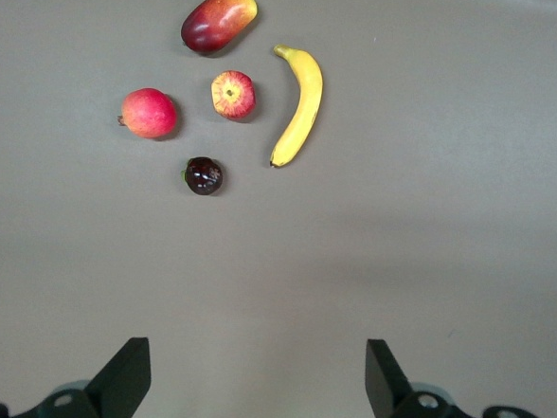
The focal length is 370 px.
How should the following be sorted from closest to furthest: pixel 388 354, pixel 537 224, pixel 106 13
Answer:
pixel 388 354 < pixel 106 13 < pixel 537 224

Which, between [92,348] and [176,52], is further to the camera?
[92,348]

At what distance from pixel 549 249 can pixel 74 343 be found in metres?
0.870

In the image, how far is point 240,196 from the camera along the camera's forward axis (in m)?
0.628

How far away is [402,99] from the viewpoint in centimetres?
60.7

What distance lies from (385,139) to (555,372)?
54.3 cm

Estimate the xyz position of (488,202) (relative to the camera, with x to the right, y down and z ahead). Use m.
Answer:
(0.361, -0.011, 0.627)

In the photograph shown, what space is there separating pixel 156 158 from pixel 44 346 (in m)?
0.406

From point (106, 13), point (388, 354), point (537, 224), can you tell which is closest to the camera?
point (388, 354)

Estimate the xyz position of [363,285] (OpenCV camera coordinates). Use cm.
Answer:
(15.0, 13.6, 64.7)

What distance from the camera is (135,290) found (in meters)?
0.648

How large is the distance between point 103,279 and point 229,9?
0.490 metres

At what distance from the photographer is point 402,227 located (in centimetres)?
63.3

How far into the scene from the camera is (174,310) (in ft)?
2.140

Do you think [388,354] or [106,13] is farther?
[106,13]

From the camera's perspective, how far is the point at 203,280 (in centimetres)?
64.5

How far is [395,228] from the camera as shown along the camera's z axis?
0.633 m

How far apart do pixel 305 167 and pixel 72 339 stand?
0.523m

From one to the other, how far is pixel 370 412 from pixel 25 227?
2.332ft

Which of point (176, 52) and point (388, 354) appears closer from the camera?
point (388, 354)

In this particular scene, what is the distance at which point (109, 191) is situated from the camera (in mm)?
626

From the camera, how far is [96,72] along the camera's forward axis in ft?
1.975

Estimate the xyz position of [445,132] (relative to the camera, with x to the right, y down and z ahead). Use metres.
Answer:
(0.279, -0.128, 0.613)
